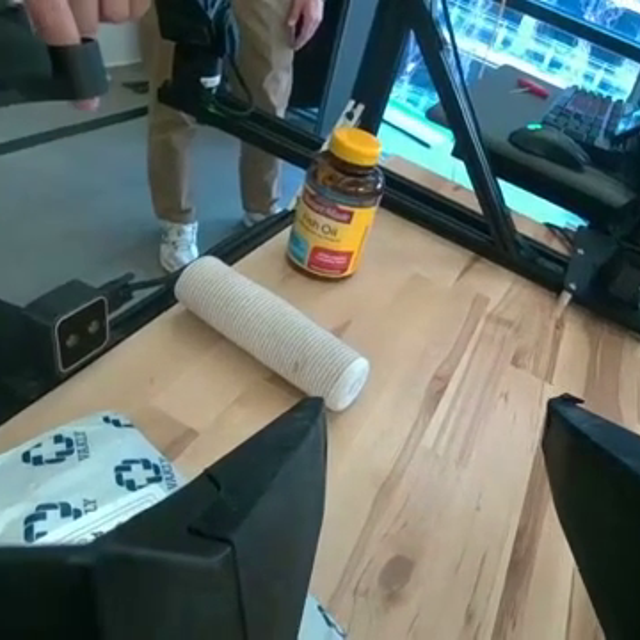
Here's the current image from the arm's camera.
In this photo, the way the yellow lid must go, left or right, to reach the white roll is left.
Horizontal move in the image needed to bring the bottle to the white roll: left.
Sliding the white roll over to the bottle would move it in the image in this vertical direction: up.
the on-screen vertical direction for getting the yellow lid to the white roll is down
